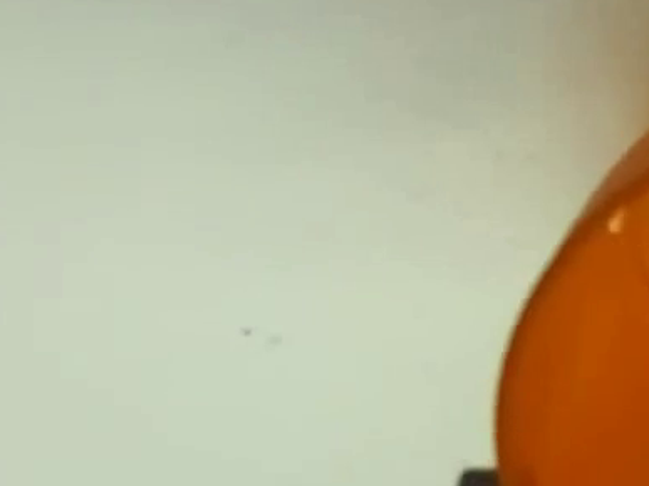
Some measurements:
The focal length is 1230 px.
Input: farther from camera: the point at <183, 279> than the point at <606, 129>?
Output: yes
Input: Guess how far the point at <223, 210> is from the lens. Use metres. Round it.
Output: 0.24 m
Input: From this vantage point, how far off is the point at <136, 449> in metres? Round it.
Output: 0.29 m
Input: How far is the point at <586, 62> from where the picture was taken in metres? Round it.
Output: 0.21 m
